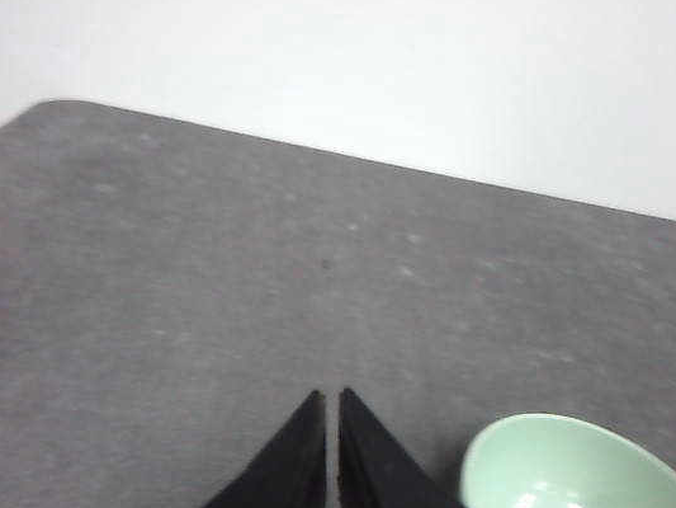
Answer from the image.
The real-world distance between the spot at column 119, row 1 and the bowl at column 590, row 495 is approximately 657 mm.
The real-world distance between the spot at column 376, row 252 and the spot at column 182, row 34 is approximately 352 mm.
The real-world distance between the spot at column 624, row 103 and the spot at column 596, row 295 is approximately 299 mm.
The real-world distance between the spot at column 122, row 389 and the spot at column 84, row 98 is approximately 489 mm.
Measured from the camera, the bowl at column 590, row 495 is 320 mm away.
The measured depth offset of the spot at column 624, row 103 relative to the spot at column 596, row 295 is 161 mm.
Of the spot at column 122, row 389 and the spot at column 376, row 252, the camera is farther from the spot at column 376, row 252.
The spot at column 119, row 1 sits 653 mm from the camera.
